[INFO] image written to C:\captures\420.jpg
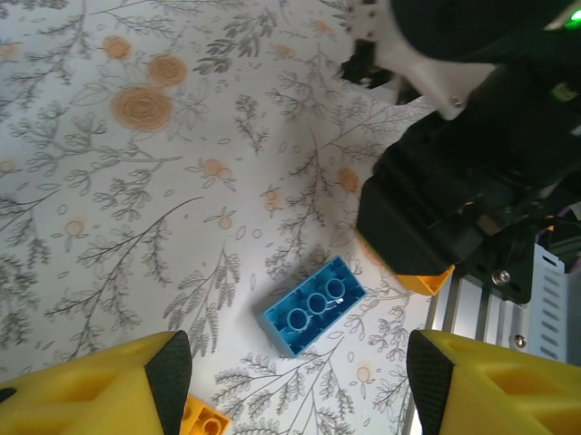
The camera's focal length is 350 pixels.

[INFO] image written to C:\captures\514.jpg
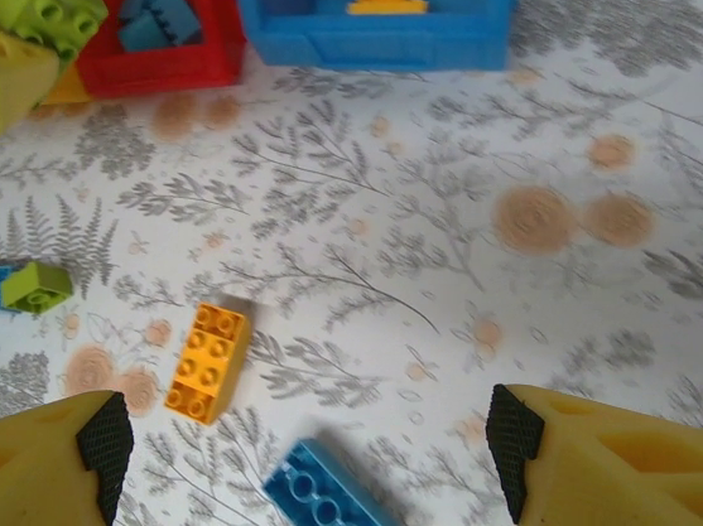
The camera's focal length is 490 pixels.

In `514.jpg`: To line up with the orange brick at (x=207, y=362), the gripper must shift left.
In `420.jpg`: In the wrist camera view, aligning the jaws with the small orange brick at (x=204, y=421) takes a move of 1.8 inches to the left and 3.9 inches down.
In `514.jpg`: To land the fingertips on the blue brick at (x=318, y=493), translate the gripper 0.3 inches to the right, 5.7 inches down and 3.5 inches forward.
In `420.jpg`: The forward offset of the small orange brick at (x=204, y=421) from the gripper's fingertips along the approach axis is 1.8 inches.
